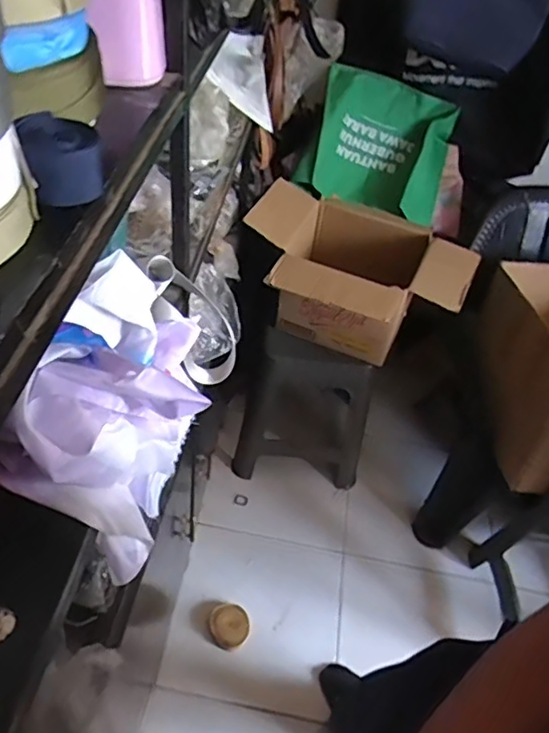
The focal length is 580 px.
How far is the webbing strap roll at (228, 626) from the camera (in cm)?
136.0
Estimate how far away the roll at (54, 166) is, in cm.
39.3
